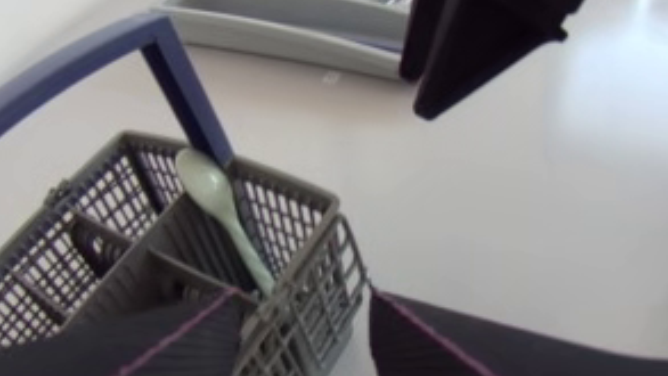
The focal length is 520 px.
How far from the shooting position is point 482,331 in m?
0.07

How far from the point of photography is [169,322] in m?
0.08

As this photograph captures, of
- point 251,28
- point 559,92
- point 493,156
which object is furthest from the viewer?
point 251,28

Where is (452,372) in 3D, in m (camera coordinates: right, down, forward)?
(0.016, 0.025, 0.064)

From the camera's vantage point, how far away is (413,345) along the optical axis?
83mm

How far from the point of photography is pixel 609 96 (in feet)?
1.44

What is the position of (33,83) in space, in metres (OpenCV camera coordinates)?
(-0.106, -0.036, 0.157)

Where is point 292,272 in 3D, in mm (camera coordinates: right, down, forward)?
(-17, 36, 217)

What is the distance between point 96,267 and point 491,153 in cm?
30.5

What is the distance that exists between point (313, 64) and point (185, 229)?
0.31 m

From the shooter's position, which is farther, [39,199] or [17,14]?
[17,14]

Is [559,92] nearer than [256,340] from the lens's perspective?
No

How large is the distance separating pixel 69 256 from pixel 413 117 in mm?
302

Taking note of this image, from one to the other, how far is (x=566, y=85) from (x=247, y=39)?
1.094ft

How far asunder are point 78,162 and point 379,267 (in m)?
0.32

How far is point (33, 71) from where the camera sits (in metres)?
0.16

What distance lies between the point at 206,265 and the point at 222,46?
36.9 centimetres

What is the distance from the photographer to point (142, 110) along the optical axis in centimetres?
51.4

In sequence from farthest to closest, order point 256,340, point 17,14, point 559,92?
point 17,14
point 559,92
point 256,340

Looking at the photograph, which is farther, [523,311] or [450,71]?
[523,311]

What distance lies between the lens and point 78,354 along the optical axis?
2.35 inches

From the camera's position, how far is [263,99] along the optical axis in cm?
49.6

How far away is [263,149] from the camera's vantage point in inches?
17.45
